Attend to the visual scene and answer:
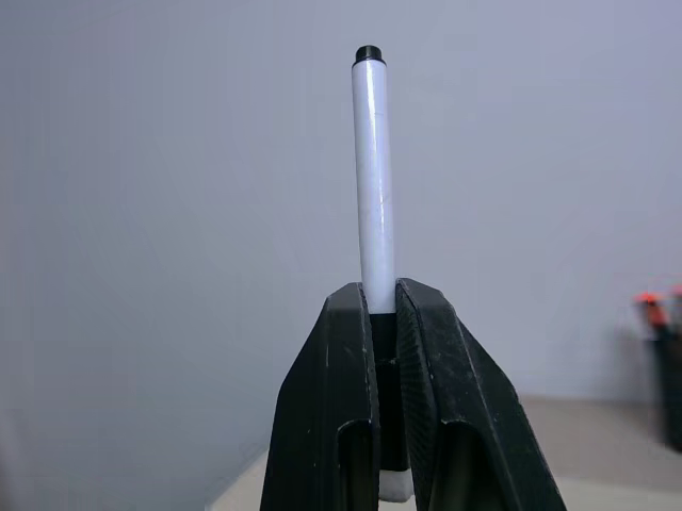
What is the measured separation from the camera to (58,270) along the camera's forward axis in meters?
0.81

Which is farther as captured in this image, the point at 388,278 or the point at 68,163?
the point at 68,163

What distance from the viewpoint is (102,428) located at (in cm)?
82.0

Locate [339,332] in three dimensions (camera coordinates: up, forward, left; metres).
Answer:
(-0.013, 0.073, 0.000)

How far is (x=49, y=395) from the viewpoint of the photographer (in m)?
0.84

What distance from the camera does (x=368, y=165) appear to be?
0.10m

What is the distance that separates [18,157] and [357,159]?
971mm

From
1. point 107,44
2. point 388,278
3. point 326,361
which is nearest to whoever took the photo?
point 326,361

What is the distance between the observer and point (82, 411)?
82.7 centimetres

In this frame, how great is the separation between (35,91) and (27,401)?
0.62 metres

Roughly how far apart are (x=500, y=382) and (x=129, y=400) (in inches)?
35.14

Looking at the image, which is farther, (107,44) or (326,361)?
(107,44)

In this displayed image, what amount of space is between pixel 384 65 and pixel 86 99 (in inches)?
35.03

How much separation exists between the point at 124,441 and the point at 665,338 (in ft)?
2.93

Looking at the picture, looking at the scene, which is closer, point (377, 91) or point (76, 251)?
point (377, 91)

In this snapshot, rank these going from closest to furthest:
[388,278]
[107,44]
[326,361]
1. [326,361]
2. [388,278]
3. [107,44]

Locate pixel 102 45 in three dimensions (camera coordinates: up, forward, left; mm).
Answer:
(399, 788, 449)

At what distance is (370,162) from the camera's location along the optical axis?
98 mm

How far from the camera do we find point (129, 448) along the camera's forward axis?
0.81 metres

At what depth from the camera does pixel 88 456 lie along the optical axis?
32.79 inches

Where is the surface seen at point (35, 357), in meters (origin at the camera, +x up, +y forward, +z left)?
(-0.201, 0.839, 0.613)

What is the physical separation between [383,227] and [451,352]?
1.46 inches

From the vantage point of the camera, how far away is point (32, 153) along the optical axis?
812 millimetres
